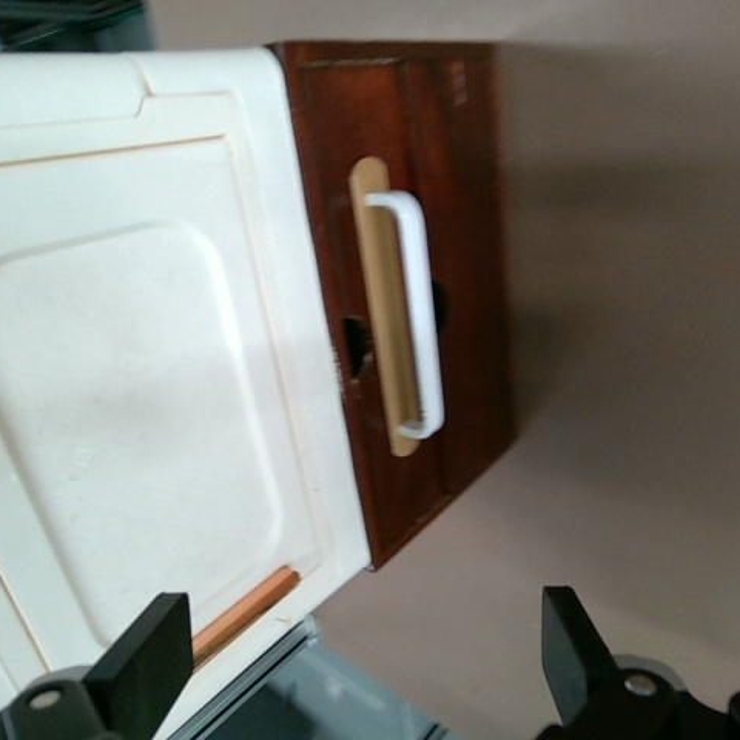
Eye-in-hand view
- How far should the end effector advance along its axis to be level with the pale wood strip at 380,309?
- 9.7 in
